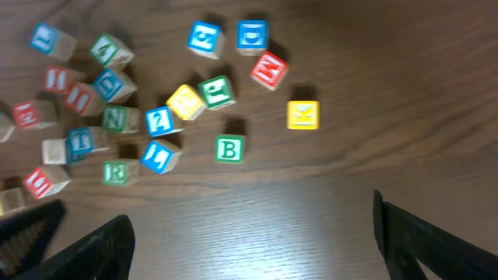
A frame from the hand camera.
For the block at (161, 155) to end up at the yellow cube at (303, 110), does it shift right or left?
right

Looking at the gripper camera image, is the yellow cube at (303, 110) narrower than 1 centimetre? Write 1 for yes and 0 for no.
0

With an aperture of 7 centimetres, is the gripper wide enough for the block at (161, 155)? Write 1 for yes and 0 for no.
1

quick one: in the image, would the block at (161, 155) go down or up to get to the yellow cube at (303, 110)?
up

